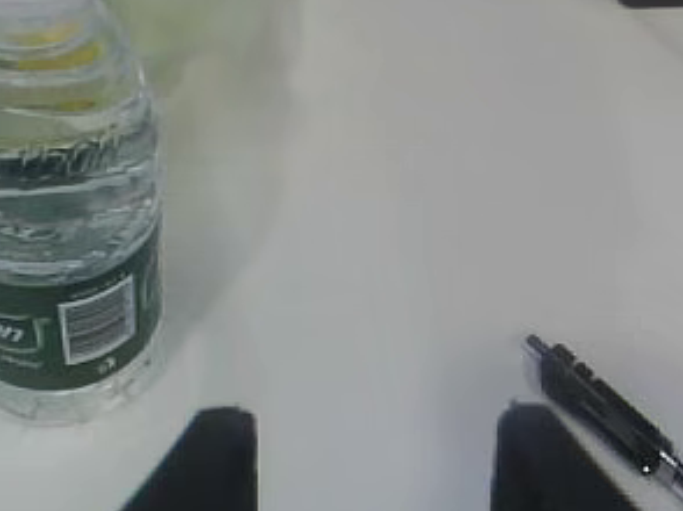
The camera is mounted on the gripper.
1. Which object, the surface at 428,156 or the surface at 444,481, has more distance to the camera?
From the camera's viewpoint, the farther of the surface at 428,156 and the surface at 444,481 is the surface at 428,156.
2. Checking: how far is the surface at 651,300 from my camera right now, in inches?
From where the picture was taken, the surface at 651,300 is about 16.2 inches away.
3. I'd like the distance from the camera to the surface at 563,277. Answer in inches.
The surface at 563,277 lies at roughly 16.2 inches from the camera.
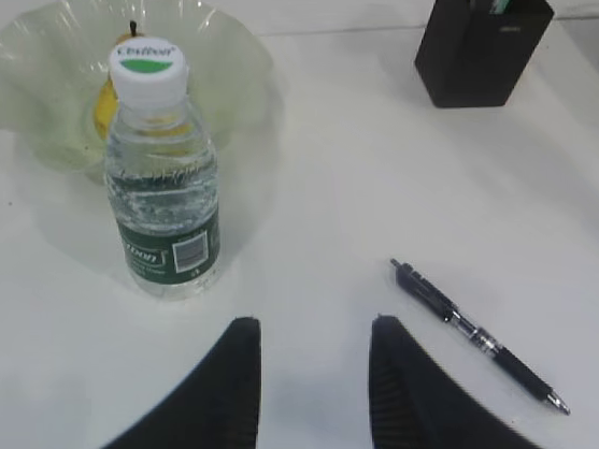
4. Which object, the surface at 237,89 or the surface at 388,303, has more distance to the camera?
From the camera's viewpoint, the farther of the surface at 237,89 and the surface at 388,303 is the surface at 237,89.
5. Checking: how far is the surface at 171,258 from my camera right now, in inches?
From where the picture was taken, the surface at 171,258 is about 12.0 inches away.
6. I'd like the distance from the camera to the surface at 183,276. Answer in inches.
The surface at 183,276 lies at roughly 12.8 inches from the camera.
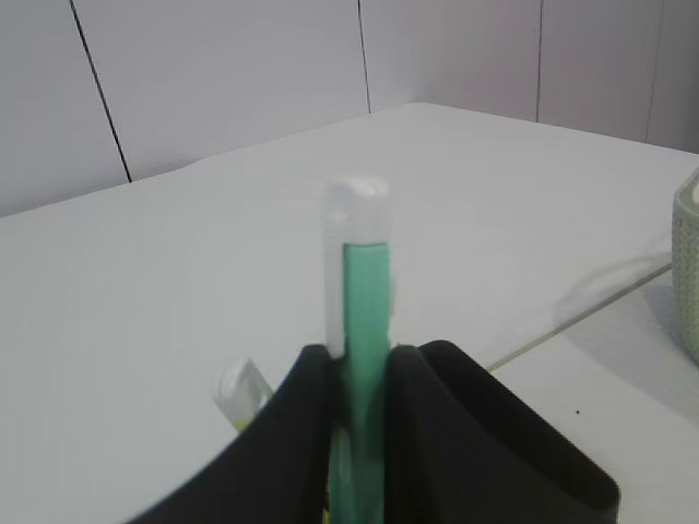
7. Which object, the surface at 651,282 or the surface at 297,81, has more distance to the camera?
From the camera's viewpoint, the farther of the surface at 651,282 and the surface at 297,81 is the surface at 297,81.
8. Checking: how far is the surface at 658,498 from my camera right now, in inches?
From where the picture was taken, the surface at 658,498 is about 9.0 inches away.
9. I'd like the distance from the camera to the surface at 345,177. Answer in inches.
The surface at 345,177 lies at roughly 24.4 inches from the camera.
